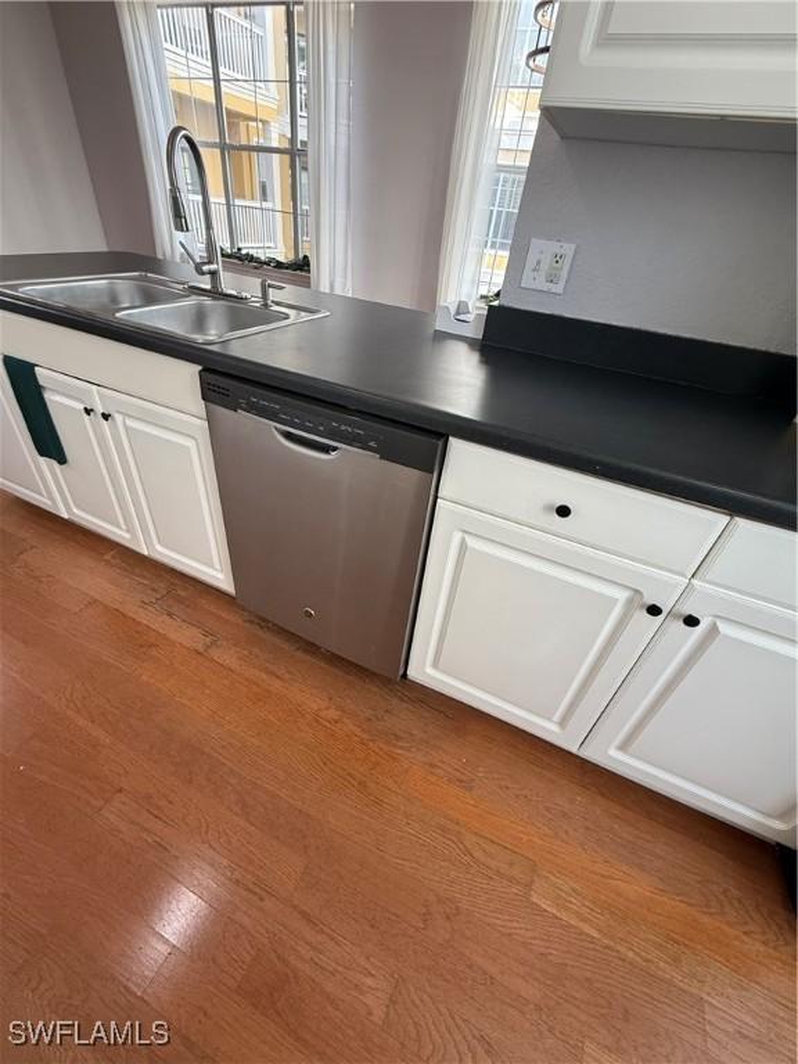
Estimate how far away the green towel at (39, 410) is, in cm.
139.6
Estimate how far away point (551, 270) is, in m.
1.17
